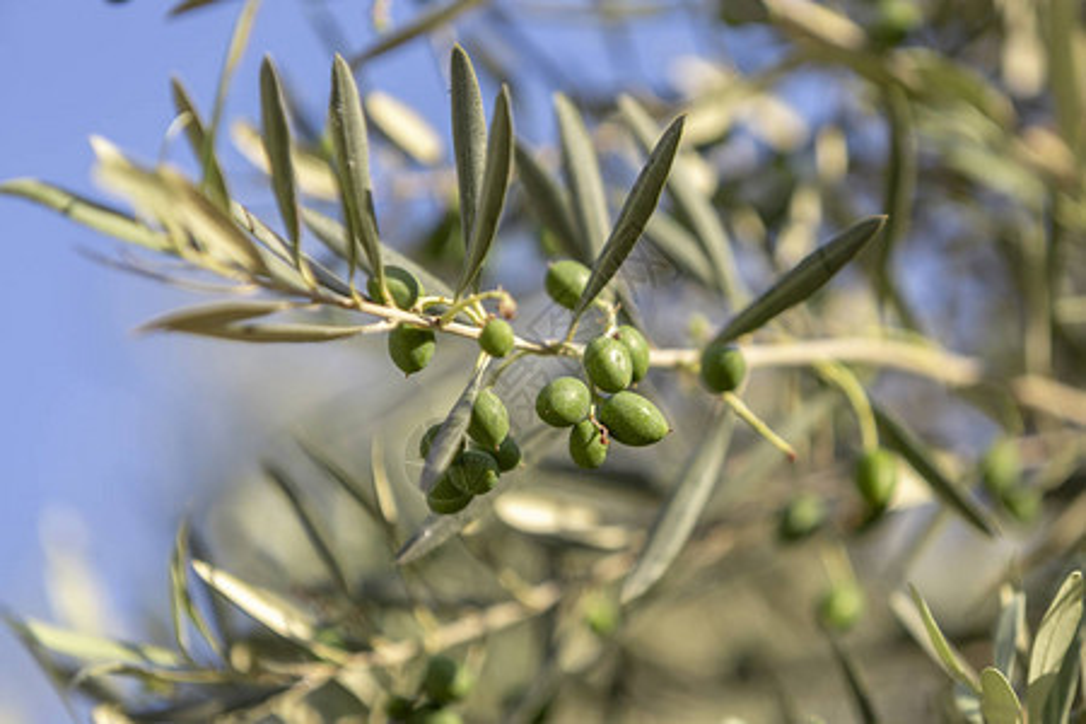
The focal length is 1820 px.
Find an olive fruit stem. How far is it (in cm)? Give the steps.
Pixel: (758, 425)
Edges: (722, 394), (795, 459)
Size in the image = sqrt((795 - 722)^2 + (459 - 394)^2) = 98 px
Real size ≈ 2.5 cm
Depth = focal length * real size / size in the image = 1820 * 2.5 / 98 = 46.4 cm
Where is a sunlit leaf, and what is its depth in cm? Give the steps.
Pixel: (633, 215)
Edges: (575, 322), (681, 117)
Size in the image = sqrt((681 - 575)^2 + (322 - 117)^2) = 231 px
Real size ≈ 5.2 cm
Depth = focal length * real size / size in the image = 1820 * 5.2 / 231 = 41.0 cm
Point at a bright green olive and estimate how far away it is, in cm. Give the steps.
Pixel: (633, 418)
Edges: (602, 406), (667, 433)
Size in the image = sqrt((667 - 602)^2 + (433 - 406)^2) = 70 px
Real size ≈ 1.6 cm
Depth = focal length * real size / size in the image = 1820 * 1.6 / 70 = 41.6 cm
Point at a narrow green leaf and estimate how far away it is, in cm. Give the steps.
Pixel: (353, 170)
Edges: (339, 56), (382, 285)
Size in the image = sqrt((382 - 339)^2 + (285 - 56)^2) = 233 px
Real size ≈ 5.2 cm
Depth = focal length * real size / size in the image = 1820 * 5.2 / 233 = 40.6 cm
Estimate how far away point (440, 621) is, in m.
0.577
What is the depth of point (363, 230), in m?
0.401
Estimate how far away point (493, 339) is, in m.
0.400
